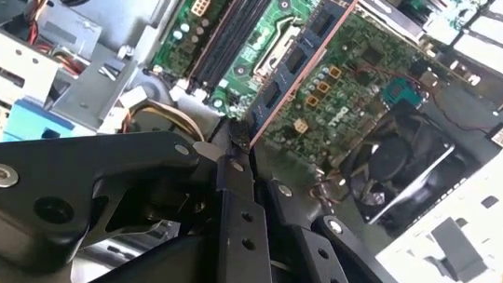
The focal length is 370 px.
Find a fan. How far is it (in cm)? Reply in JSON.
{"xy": [403, 168], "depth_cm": 30.5}
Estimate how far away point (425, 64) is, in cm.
36.3
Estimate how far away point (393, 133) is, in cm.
33.5
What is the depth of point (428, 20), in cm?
35.0
